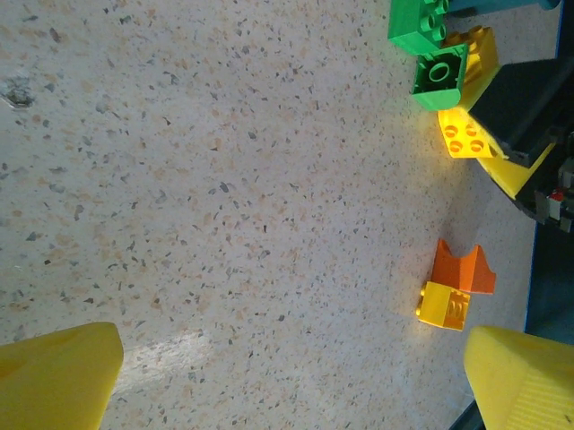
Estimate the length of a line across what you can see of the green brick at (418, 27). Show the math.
Real span ≈ 3.3 cm
Opposite edges: (389, 27), (444, 27)
Span in pixels = 444 - 389 = 55 px
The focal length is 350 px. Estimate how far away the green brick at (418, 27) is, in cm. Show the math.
Distance = focal length * real span / span in pixels = 350 * 3.3 / 55 = 21.0 cm
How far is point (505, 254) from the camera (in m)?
0.445
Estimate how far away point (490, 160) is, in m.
0.292
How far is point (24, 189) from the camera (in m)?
0.099
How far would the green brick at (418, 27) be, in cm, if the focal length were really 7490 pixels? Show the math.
Distance = focal length * real span / span in pixels = 7490 * 3.3 / 55 = 449.4 cm
